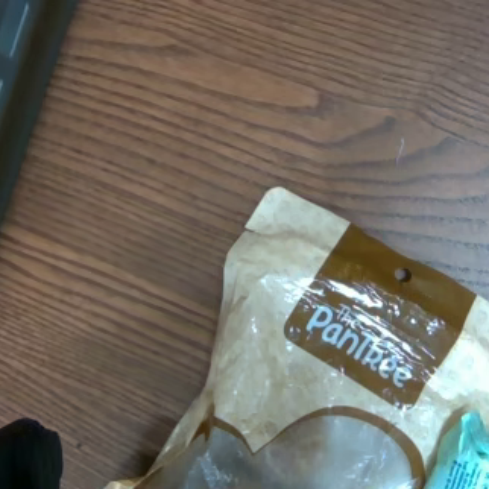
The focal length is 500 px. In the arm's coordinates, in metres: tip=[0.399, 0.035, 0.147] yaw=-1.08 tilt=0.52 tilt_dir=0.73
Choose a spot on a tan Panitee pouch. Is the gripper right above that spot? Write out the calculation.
Tan Panitee pouch: pixel (365, 350)
Spot straight below the gripper: (322, 362)
Error right in the picture: about 0.019 m
Error up in the picture: about 0.006 m
Picture right, in the arm's axes = (cos(yaw), sin(yaw)) = (cos(-1.08), sin(-1.08)) = (0.471, -0.882)
Picture up, in the arm's axes = (-sin(yaw), cos(yaw)) = (0.882, 0.471)
Move = error right * picture right + error up * picture up = 0.019 * (0.471, -0.882) + 0.006 * (0.882, 0.471) = (0.014, -0.014) m
Goal = tip + move = (0.399, 0.035) + (0.014, -0.014) = (0.413, 0.021) m
Distance to move = sqrt(0.014^2 + (-0.014)^2) = 0.01980 m
Lined up (within 0.02 m)? 0.01980 < 0.02, so yes
